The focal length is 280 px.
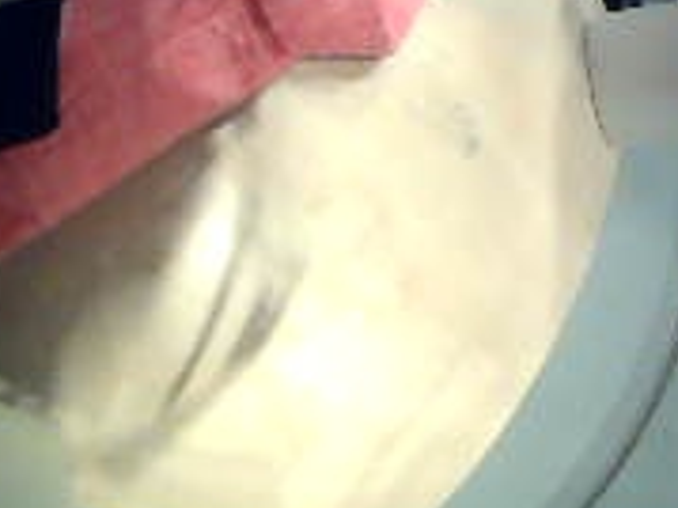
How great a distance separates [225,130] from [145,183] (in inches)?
1.48

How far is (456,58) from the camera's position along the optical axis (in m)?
0.133

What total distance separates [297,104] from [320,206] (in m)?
0.046

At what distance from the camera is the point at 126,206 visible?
96 mm

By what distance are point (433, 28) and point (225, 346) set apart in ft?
0.646

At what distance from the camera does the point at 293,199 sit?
0.395ft

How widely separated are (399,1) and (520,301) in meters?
0.232

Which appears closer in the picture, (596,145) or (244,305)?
(244,305)

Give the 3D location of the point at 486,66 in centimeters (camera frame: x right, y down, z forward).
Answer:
(9.3, -11.9, 14.2)

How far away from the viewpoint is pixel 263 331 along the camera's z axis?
0.428 ft

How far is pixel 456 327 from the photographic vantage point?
18.4cm

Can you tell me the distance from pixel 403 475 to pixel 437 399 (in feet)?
0.292

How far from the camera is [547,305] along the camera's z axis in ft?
0.779

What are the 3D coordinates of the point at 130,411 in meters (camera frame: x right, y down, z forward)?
(-0.104, 0.079, 0.113)

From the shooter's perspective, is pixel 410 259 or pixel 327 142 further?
pixel 410 259

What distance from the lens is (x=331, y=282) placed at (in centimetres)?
13.8

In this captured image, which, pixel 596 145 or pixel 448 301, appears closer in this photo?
pixel 448 301

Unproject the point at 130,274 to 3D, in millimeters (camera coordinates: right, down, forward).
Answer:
(-85, 10, 102)

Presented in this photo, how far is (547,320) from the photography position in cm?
24.6

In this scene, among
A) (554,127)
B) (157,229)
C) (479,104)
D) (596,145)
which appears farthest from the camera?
(596,145)

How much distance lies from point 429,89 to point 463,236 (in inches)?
3.55

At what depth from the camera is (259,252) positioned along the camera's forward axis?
0.396 feet

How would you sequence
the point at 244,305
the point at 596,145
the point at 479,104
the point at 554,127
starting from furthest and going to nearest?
the point at 596,145 → the point at 554,127 → the point at 479,104 → the point at 244,305
